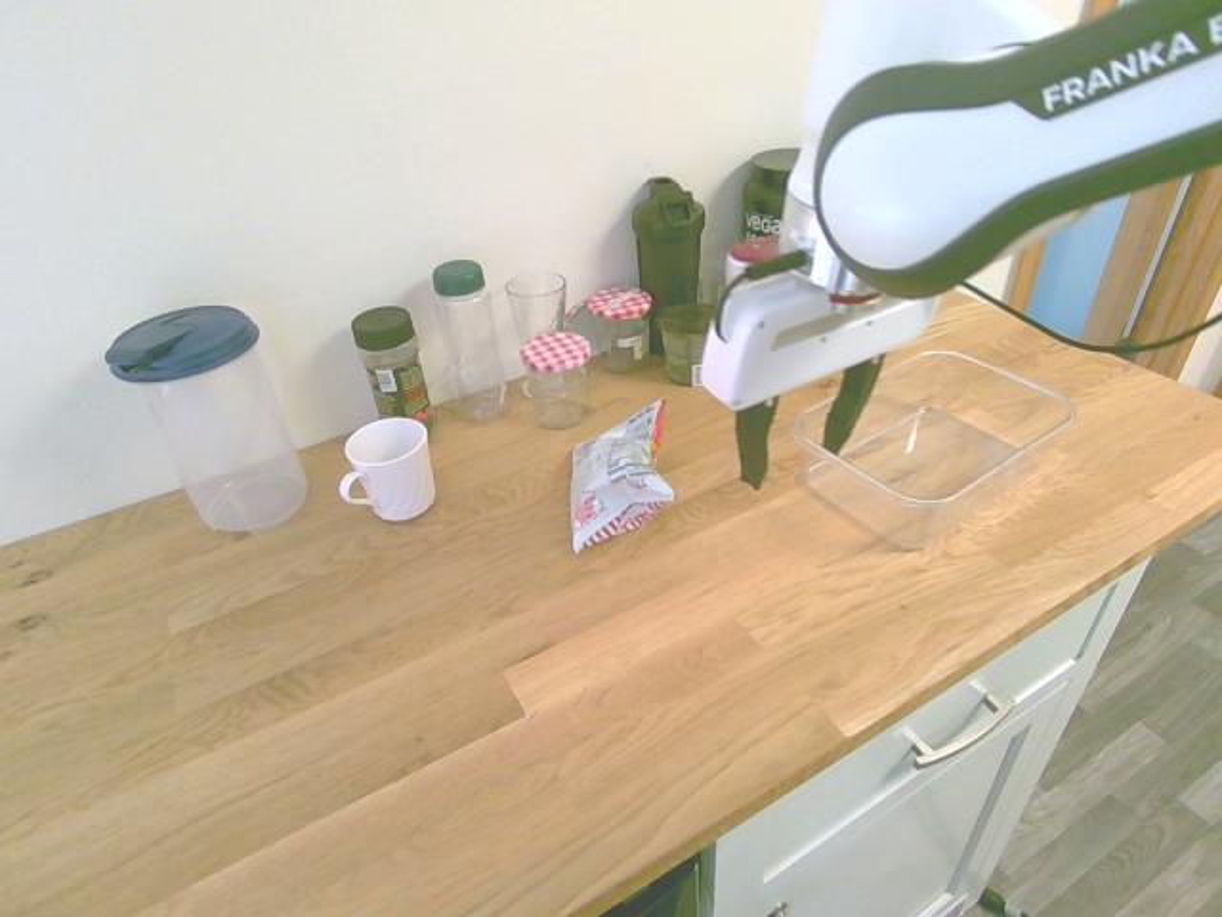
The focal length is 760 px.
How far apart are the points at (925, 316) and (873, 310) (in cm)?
6.0
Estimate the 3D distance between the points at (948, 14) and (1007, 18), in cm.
2.7
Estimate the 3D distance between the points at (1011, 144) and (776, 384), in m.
0.235
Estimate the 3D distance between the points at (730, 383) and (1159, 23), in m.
0.275
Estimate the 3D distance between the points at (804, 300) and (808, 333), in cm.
3.1
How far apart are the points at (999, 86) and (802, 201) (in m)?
0.182
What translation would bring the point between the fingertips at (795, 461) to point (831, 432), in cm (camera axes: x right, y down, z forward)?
3.3, -2.4, 1.1
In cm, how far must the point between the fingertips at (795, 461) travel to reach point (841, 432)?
4.4
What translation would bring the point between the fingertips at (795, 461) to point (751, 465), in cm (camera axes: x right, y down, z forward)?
-4.2, 0.3, -3.3
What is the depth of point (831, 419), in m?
0.619
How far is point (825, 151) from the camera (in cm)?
35.2
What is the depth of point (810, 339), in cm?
50.2
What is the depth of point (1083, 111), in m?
0.271
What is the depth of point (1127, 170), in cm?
27.0
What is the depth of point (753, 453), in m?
0.568
